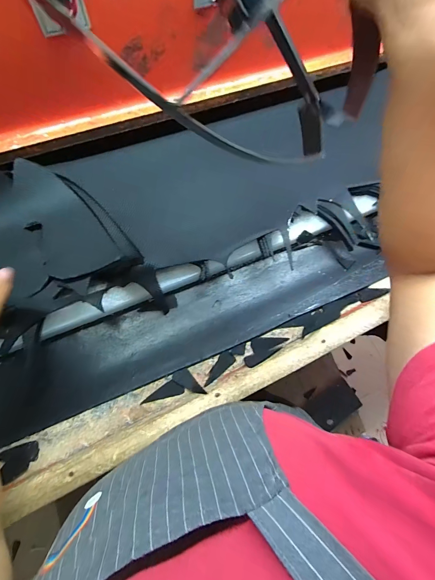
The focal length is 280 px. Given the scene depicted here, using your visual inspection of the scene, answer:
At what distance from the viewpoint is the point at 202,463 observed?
23.3 cm

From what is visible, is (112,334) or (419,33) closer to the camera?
(419,33)

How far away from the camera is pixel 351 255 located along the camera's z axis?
0.589 m

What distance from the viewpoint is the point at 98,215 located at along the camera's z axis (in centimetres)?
50.1

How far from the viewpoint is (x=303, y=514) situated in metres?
0.168

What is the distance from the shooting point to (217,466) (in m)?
0.223

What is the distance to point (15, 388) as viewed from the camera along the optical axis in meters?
0.456

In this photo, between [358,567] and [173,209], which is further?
[173,209]

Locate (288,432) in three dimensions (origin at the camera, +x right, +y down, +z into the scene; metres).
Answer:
(0.059, 0.117, 0.232)

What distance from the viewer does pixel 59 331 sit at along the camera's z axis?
47.3 centimetres

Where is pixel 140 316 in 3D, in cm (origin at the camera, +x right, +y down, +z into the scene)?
(-14.2, 5.0, 52.2)

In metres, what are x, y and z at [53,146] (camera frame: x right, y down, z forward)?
(-0.279, -0.244, 0.481)

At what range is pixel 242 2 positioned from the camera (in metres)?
0.187

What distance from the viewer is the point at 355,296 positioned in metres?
0.548

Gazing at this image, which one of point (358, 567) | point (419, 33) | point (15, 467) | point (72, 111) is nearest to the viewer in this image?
point (358, 567)

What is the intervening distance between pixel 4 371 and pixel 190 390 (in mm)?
313

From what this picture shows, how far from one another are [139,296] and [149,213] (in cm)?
15.2

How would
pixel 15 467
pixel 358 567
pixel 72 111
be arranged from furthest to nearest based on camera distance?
pixel 72 111 > pixel 15 467 > pixel 358 567

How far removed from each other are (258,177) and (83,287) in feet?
1.257

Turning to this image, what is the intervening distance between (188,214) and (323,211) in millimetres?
267

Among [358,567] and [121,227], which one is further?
[121,227]

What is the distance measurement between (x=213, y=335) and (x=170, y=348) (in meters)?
0.078
